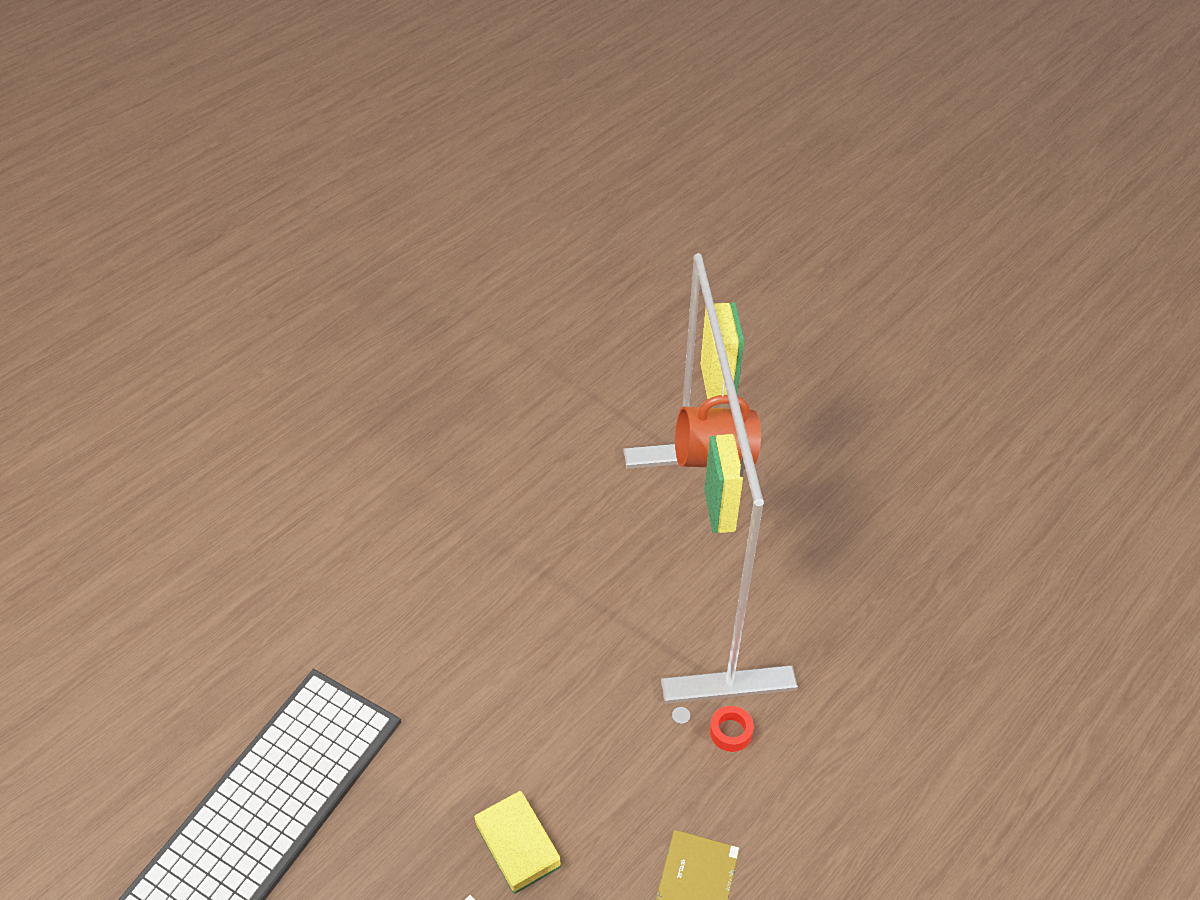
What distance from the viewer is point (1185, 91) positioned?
2267 millimetres

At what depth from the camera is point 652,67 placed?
231.8 centimetres

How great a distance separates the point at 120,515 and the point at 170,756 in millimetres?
377

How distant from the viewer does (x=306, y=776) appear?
4.538 ft

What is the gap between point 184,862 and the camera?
4.319 feet

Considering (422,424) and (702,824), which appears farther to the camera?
(422,424)

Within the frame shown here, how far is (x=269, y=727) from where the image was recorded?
55.99 inches

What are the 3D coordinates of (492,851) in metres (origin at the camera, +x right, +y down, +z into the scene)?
(-0.116, 0.433, 1.322)

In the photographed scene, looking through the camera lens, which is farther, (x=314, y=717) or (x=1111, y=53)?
(x=1111, y=53)

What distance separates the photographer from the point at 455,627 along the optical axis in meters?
1.52

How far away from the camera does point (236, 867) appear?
1313 millimetres

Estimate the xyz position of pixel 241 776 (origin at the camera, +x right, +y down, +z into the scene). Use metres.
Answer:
(-0.404, 0.368, 1.380)

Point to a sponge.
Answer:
(723, 483)

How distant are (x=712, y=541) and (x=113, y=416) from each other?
872 millimetres

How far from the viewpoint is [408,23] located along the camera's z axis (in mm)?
2418

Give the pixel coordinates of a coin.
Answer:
(681,715)

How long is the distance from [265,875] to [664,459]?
2.400 ft

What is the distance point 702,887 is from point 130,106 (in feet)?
6.01

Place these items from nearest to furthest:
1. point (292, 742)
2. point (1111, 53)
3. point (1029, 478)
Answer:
point (292, 742) < point (1029, 478) < point (1111, 53)
